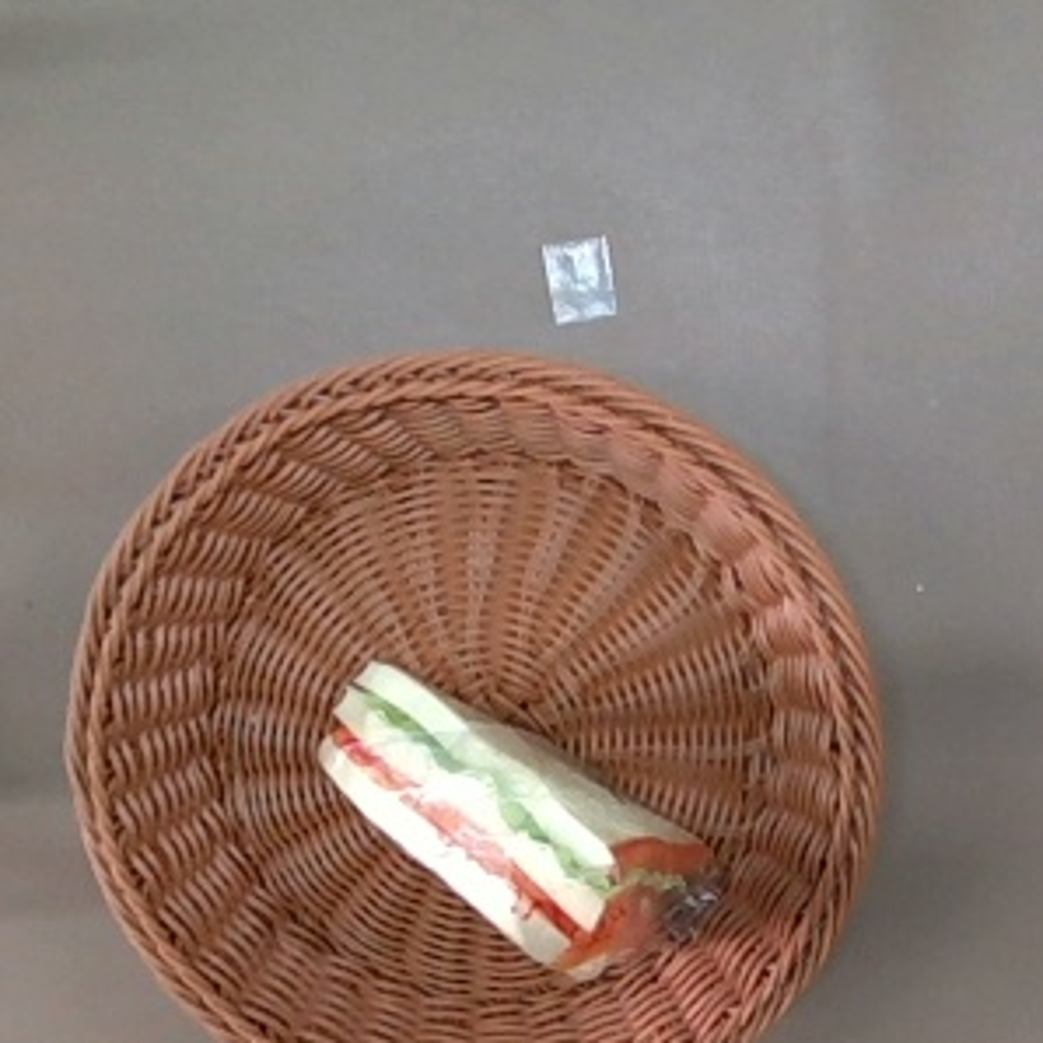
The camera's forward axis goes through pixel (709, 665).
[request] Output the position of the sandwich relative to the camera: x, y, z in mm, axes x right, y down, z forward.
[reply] [-50, 61, 437]
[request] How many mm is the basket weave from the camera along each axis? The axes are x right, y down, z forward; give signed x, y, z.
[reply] [-74, -54, 520]
